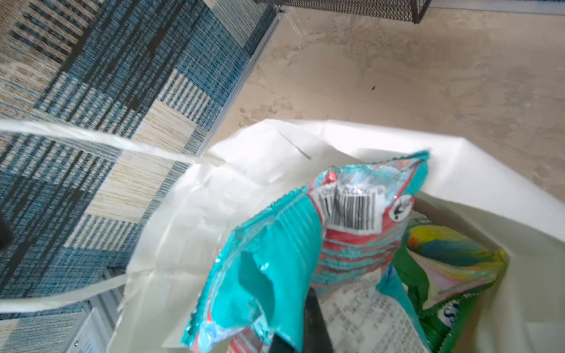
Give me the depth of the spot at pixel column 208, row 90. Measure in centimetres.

60.2 cm

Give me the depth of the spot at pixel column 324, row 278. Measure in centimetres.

9.0 cm

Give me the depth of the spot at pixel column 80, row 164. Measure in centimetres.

49.0 cm

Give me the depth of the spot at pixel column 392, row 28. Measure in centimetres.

40.9 cm

